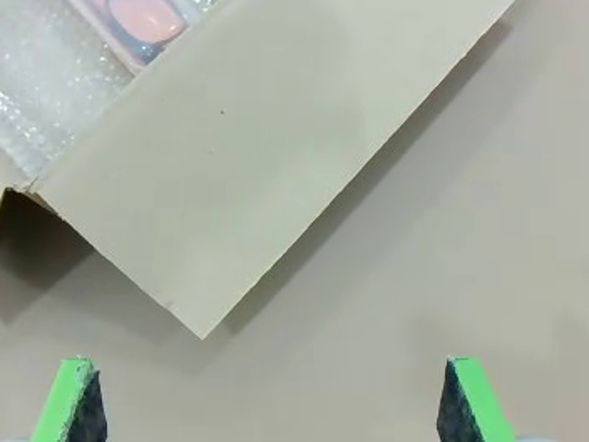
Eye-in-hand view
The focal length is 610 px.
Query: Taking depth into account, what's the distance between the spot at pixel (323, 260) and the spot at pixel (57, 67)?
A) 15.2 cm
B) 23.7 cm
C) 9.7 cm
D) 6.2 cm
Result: B
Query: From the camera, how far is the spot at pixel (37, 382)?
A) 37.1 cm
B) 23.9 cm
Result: A
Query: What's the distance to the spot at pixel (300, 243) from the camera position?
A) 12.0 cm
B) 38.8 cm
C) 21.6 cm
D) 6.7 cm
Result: B
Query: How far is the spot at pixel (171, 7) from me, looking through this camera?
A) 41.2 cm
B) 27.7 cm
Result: A
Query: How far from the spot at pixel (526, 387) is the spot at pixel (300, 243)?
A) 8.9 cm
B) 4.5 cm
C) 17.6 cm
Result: C
